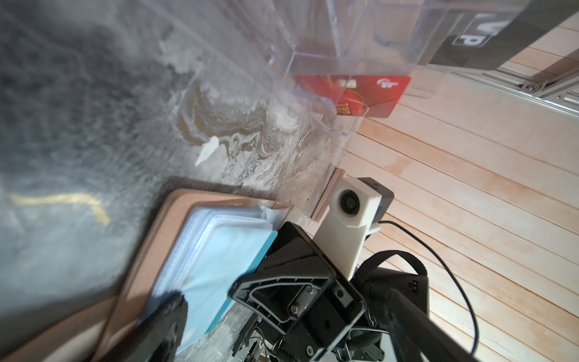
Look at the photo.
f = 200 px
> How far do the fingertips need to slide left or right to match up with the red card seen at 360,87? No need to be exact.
41 mm right to line up with the red card seen at 360,87.
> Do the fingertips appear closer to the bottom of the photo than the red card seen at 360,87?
Yes.
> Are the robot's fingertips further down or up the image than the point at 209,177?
In the image, the robot's fingertips appear further down.
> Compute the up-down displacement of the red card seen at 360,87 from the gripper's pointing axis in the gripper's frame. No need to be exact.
You need 83 mm up.
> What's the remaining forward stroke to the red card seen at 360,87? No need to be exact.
53 mm or so.
